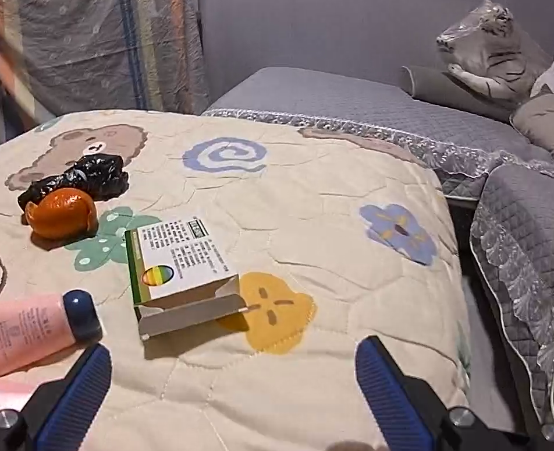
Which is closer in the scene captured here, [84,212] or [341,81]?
[84,212]

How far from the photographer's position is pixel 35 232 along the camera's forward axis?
0.301 metres

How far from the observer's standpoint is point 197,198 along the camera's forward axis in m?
0.354

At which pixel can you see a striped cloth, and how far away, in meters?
(81,5), 1.269 meters

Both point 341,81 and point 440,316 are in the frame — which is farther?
point 341,81

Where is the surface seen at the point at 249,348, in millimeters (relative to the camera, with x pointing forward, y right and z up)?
(198, -15, -71)

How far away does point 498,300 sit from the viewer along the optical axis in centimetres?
81.5

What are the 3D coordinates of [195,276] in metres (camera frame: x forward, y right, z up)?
(0.216, -0.050, -0.031)

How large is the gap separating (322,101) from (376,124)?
10.60 inches

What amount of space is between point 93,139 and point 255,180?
309 mm

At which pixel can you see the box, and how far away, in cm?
(184, 270), 22.0 cm

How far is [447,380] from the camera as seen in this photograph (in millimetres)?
205

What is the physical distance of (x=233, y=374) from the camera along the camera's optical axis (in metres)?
0.182

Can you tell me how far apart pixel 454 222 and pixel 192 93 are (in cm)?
125.3

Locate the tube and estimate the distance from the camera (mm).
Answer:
(28, 328), 176 mm

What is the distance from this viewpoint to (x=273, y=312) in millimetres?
223

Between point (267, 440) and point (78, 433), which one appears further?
point (267, 440)

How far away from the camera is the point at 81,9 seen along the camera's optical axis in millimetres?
1280

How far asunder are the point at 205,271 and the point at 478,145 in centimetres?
115.4

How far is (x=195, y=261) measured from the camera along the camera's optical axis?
0.230 meters
